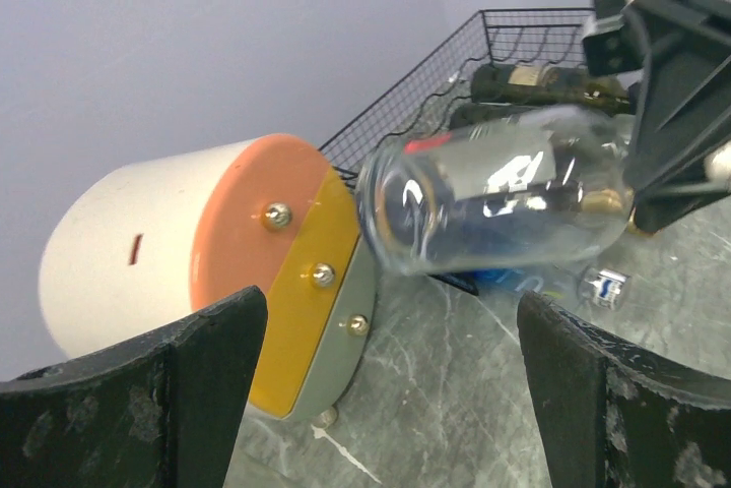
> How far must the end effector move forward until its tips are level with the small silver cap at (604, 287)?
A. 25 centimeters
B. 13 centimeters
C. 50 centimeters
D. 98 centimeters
B
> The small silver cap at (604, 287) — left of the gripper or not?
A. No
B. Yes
A
